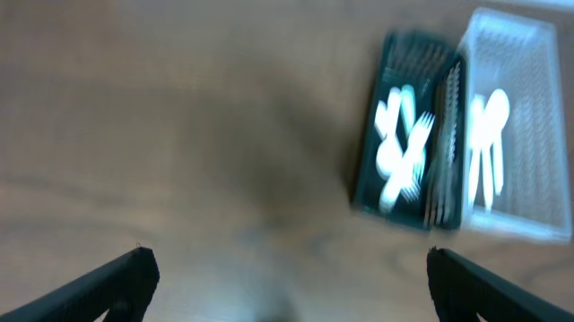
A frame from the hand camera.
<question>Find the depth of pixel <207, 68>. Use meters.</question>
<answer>0.498</answer>
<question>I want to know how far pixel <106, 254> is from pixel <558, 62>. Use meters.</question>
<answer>0.835</answer>
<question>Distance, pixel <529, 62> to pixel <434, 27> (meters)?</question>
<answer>0.175</answer>
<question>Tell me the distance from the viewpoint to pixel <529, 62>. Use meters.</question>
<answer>0.463</answer>
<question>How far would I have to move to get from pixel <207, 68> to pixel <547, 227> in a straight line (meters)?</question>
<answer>0.543</answer>
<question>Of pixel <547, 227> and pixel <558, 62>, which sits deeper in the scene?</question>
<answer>pixel <558, 62></answer>
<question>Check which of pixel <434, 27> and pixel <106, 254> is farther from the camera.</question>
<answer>pixel <434, 27></answer>
